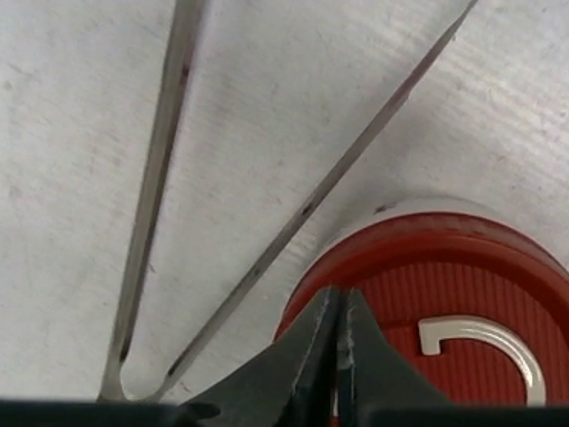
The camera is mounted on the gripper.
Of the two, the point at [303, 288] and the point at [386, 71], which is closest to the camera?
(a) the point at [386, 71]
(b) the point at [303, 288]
(b) the point at [303, 288]
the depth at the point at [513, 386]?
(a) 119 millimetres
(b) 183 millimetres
(b) 183 millimetres
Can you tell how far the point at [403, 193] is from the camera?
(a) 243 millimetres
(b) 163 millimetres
(a) 243 millimetres
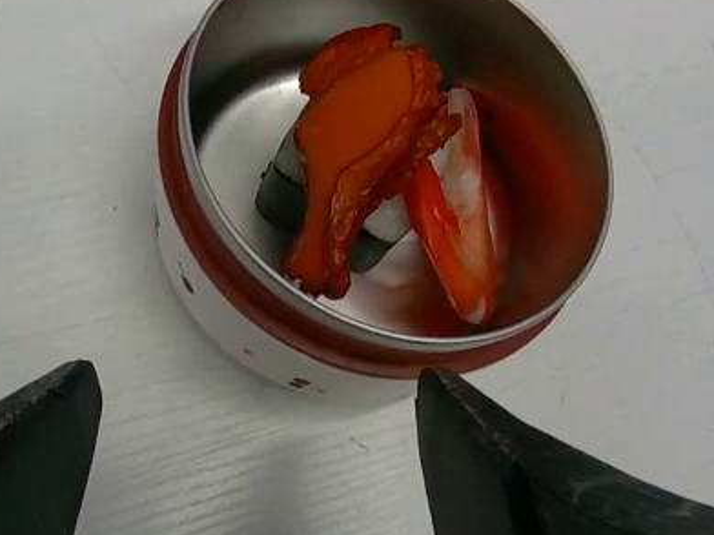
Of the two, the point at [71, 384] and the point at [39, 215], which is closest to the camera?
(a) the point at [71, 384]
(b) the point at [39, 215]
(a) the point at [71, 384]
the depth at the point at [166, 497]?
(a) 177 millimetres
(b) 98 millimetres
(a) 177 millimetres
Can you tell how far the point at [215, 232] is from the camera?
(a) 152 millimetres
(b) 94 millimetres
(a) 152 millimetres
